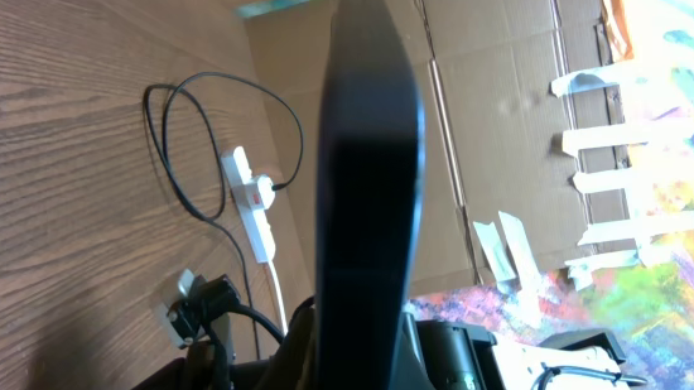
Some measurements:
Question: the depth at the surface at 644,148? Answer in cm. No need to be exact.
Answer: Roughly 105 cm.

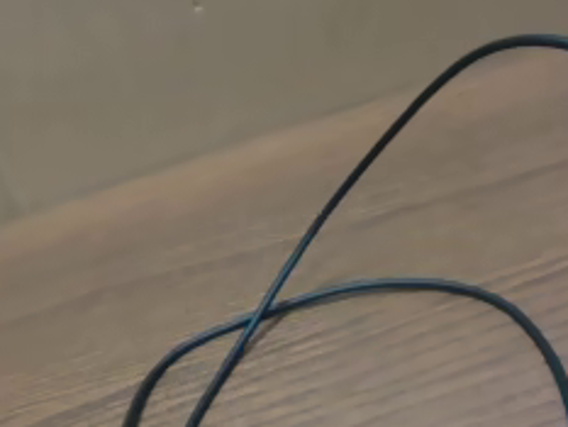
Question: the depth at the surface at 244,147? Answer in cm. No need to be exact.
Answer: Roughly 61 cm.

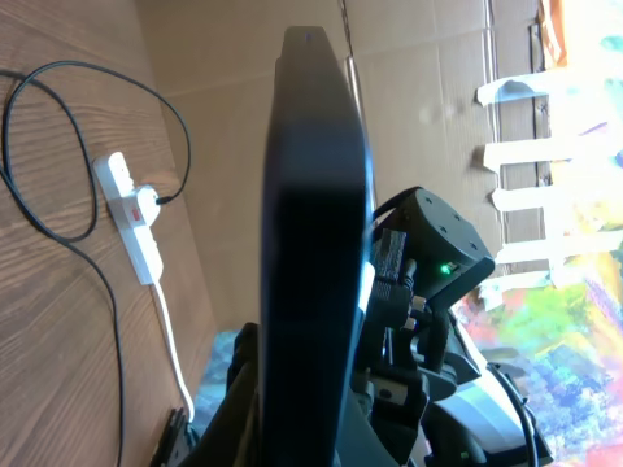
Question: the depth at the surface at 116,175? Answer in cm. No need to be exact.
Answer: Roughly 57 cm.

